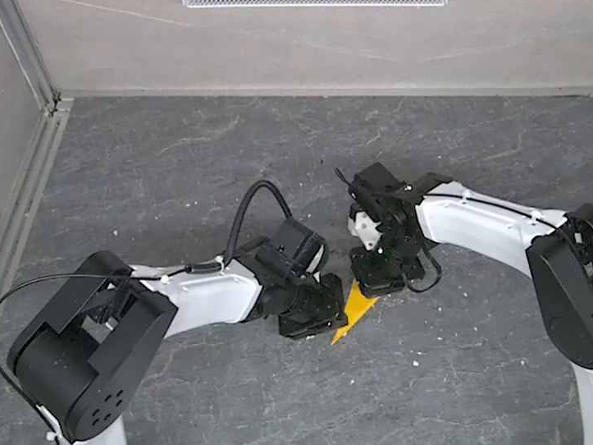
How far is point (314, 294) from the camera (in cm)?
81.9
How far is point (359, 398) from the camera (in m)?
0.85
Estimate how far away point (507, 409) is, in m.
0.84
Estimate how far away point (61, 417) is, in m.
0.47
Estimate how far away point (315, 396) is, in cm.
85.1
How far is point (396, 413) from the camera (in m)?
0.84
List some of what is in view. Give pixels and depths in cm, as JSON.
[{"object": "yellow square paper sheet", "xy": [358, 305], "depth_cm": 93.7}]
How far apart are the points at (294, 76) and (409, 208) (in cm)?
59.5
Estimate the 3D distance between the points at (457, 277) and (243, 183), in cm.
40.9
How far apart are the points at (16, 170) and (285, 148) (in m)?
0.53
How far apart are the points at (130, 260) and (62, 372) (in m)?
0.53
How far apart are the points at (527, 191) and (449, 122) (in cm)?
20.4
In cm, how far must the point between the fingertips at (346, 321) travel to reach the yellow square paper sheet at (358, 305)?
4.0
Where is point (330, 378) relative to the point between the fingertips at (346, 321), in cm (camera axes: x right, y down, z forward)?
-2.6, 7.1, -3.8
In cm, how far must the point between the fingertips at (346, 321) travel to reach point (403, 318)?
9.2
